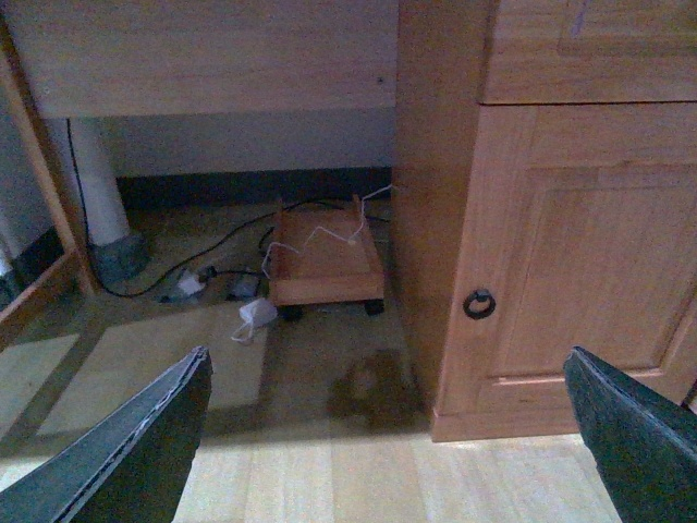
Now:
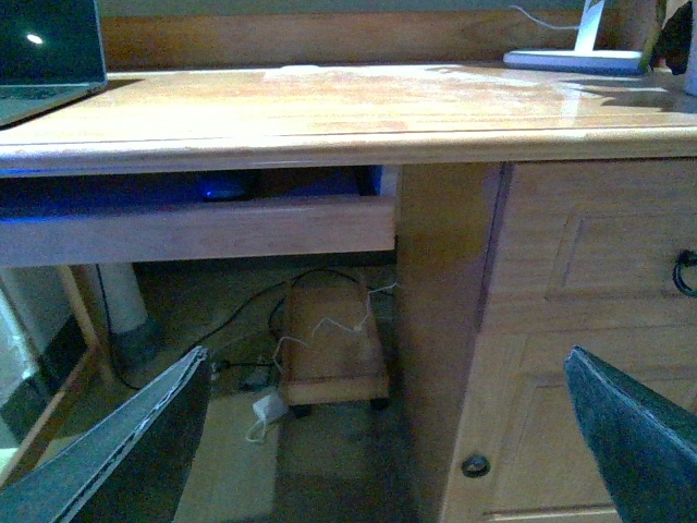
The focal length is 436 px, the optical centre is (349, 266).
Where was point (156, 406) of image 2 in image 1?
on the gripper
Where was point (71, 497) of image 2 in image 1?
on the gripper
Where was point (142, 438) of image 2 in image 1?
on the gripper
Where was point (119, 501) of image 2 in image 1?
on the gripper
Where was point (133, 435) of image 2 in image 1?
on the gripper
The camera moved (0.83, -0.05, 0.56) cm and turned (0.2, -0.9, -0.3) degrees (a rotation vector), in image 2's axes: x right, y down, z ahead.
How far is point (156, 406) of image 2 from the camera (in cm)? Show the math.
Same point in image 1: it moves with the camera, so can't triangulate
Depth ≈ 7.7 cm
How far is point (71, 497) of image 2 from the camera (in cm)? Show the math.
Same point in image 1: it moves with the camera, so can't triangulate
Depth ≈ 5.9 cm
